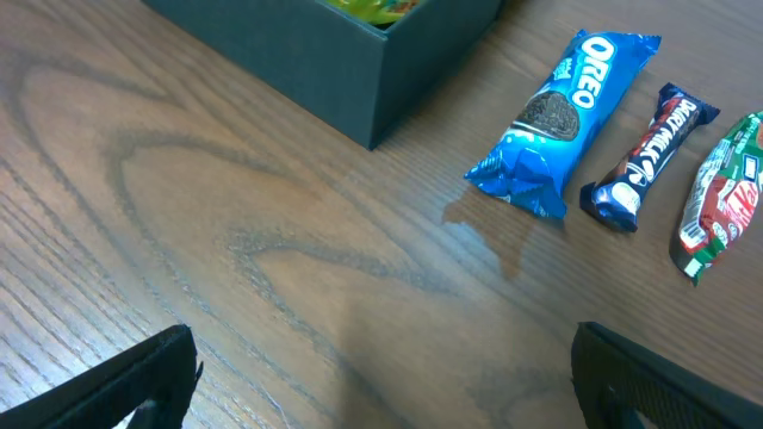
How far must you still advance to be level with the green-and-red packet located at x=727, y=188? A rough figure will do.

For the fingertips to be even with the green-and-red packet located at x=727, y=188, the arm must advance 14 cm.

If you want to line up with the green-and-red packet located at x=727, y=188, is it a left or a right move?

The side of the gripper that the green-and-red packet located at x=727, y=188 is on is the right.

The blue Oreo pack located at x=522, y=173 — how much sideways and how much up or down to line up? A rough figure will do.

Aligning the claw with the blue Oreo pack in the gripper's own frame takes 8 cm to the right and 1 cm up.

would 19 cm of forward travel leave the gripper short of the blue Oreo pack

no

